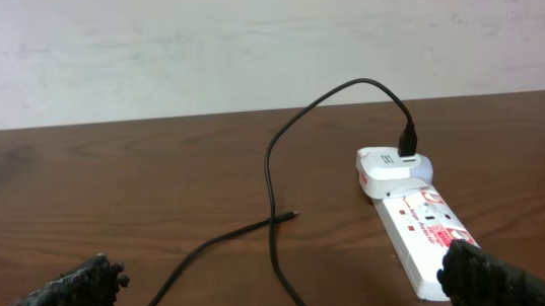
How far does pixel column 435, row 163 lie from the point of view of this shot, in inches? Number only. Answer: 16.7
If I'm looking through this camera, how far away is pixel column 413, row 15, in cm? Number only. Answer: 54.0
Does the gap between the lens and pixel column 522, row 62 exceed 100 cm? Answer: no
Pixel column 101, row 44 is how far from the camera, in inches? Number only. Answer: 21.7
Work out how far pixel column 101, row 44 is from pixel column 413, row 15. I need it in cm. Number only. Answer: 51.8
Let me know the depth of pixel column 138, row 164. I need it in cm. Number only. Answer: 47.6
